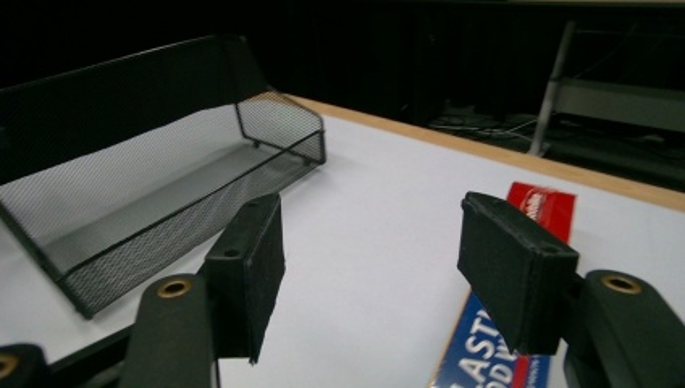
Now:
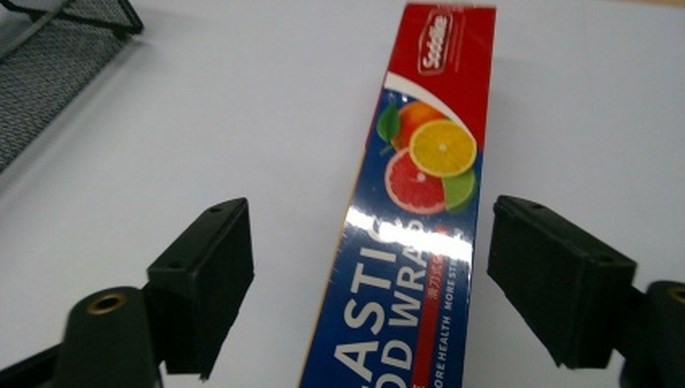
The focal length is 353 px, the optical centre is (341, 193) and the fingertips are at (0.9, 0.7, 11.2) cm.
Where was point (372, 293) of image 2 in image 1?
[485, 336]
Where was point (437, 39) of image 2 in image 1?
[534, 206]
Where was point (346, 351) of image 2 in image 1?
[468, 362]
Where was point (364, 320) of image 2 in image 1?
[479, 349]
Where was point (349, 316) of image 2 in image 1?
[470, 344]
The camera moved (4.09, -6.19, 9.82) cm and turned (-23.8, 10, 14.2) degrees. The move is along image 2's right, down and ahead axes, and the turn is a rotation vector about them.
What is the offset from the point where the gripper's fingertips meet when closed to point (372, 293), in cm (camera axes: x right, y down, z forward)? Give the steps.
In image 1: (485, 336)
Lens distortion: small
Corrected for the turn = (485, 336) rotated by (23.8, -10, -14.2) degrees = (421, 152)
Disparity in y = 152 - 293 = -141 px
Pixels from centre = 152 - 193 = -41 px
Depth = (focal length * move down - pixels from centre * move ahead) / disparity = (353 * (-6.19) - (-41) * 9.82) / (-141) = (-2185.07 - (-402.62)) / (-141) = -1782.45 / (-141) = 12.6 cm
Right of the camera = (x - centre x) * depth / focal length = (372 - 341) * 12.6 / 353 = 1.1 cm
Down from the camera = (y - centre y) * depth / focal length = (293 - 193) * 12.6 / 353 = 3.6 cm
Offset = (right, down, depth) - fingertips = (1.1, 3.6, 12.6) - (0.9, 0.7, 11.2) = (0.2, 2.9, 1.4) cm
Is that point where the fingertips would close? no
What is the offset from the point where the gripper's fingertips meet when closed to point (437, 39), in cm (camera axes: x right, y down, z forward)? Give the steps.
In image 1: (534, 206)
Lens distortion: small, but the shift is too small to rely on once the turn is undone
Depth ≈ 18.9 cm
Right of the camera = (x - centre x) * depth / focal length = (437 - 341) * 18.9 / 353 = 5.1 cm
Down from the camera = (y - centre y) * depth / focal length = (39 - 193) * 18.9 / 353 = -8.2 cm
Offset = (right, down, depth) - fingertips = (5.1, -8.2, 18.9) - (0.9, 0.7, 11.2) = (4.2, -8.9, 7.7) cm
Is that point where the fingertips would close? no
